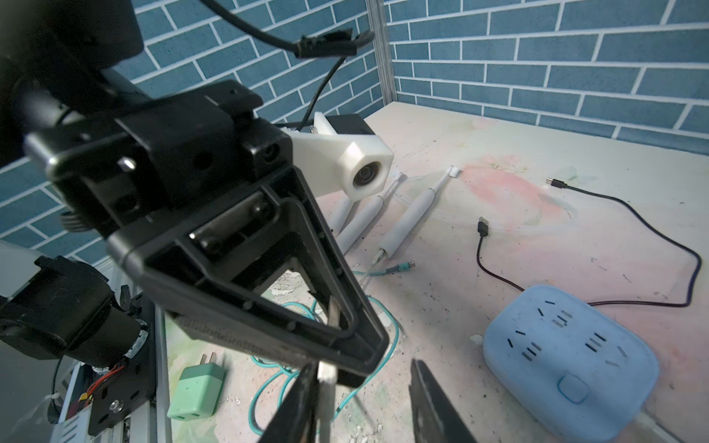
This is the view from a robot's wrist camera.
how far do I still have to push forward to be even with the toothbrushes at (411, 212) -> 30.2 cm
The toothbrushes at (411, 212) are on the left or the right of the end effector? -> right
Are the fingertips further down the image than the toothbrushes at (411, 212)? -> yes
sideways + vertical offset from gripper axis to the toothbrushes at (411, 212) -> right: 8.1 cm, down: 6.6 cm
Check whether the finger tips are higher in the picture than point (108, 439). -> yes
